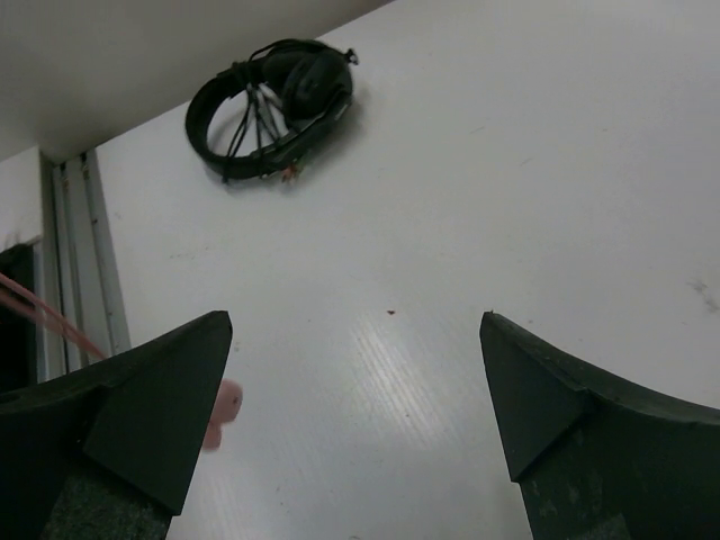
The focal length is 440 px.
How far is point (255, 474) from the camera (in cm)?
28.9
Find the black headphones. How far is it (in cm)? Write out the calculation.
Pixel: (306, 72)
Edges: (210, 167), (329, 48)
Span in the image = sqrt((329 - 210)^2 + (167 - 48)^2) = 168 px
Physical span ≈ 17.0 cm
Distance from the camera = focal length * physical span / span in the image = 440 * 17.0 / 168 = 44.5 cm
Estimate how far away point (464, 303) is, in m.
0.33
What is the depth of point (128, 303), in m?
0.40
